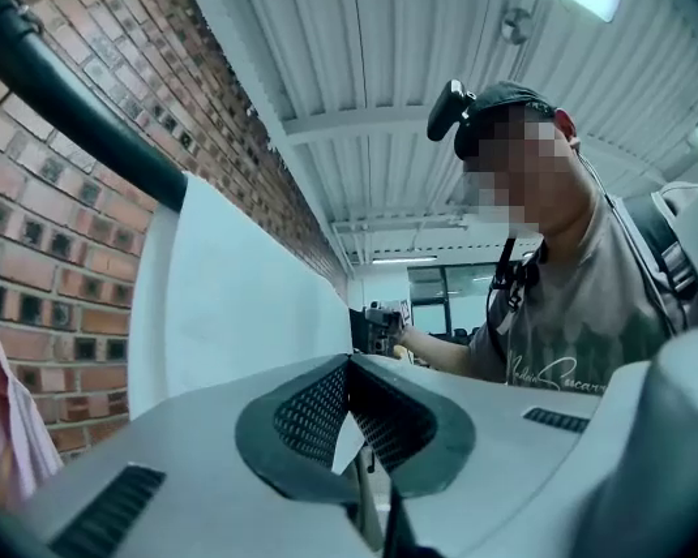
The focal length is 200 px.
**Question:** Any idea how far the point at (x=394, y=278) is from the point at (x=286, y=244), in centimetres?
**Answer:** 338.6 centimetres.

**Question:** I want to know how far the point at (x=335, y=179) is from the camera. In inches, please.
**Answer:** 78.6 inches.

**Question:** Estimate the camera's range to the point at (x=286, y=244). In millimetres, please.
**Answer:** 1226 millimetres.

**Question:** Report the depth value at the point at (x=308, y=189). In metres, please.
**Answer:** 1.704 metres.

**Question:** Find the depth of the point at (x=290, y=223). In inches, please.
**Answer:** 51.1 inches.

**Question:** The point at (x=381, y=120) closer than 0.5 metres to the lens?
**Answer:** No.

